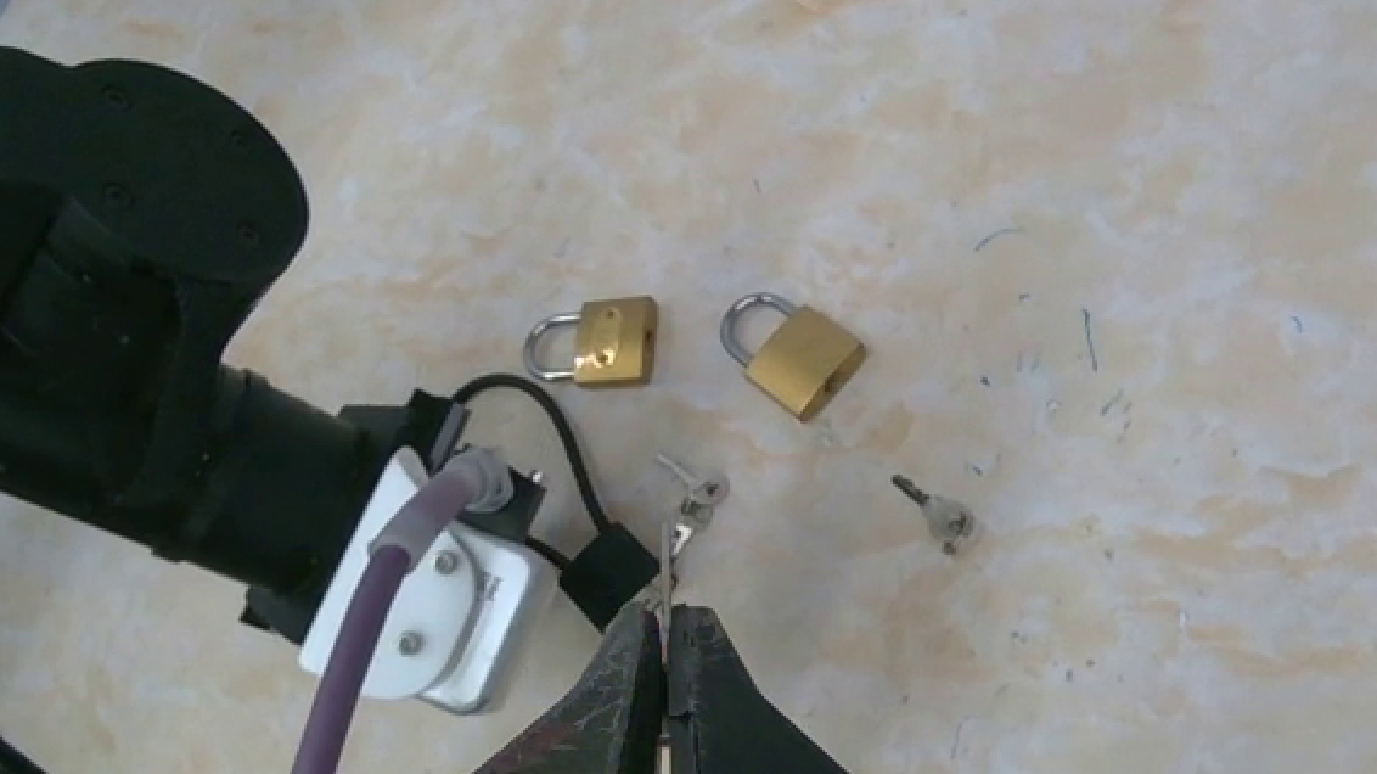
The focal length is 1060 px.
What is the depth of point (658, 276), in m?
0.447
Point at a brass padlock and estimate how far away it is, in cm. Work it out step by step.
Pixel: (811, 356)
Endpoints: (755, 384), (814, 313)
Apparent span = √((814 − 755)² + (384 − 313)²) = 92 px
True span ≈ 3.5 cm
Distance = focal length × true span ÷ apparent span = 1060 × 3.5 ÷ 92 = 40.3 cm
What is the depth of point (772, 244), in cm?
43.2
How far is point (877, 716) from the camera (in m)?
0.361
